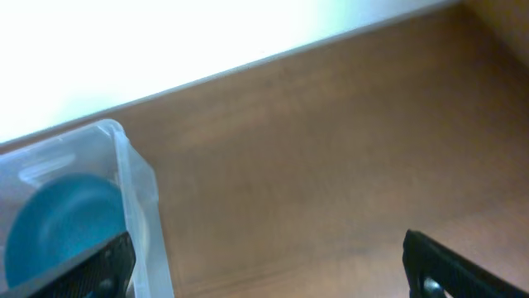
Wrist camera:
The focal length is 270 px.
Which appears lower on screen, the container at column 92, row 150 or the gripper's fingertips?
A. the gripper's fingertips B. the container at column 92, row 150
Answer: A
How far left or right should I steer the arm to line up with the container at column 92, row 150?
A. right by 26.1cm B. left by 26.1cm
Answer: B
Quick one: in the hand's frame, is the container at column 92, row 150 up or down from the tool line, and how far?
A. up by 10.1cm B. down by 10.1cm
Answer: B
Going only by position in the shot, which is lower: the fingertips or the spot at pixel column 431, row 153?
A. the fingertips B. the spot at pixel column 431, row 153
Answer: A
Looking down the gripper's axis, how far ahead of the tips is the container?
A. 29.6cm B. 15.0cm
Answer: A
